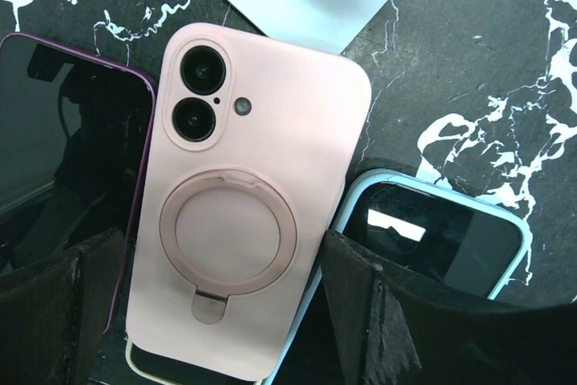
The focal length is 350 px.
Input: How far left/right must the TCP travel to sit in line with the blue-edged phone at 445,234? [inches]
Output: Best guess: 3.8 in right.
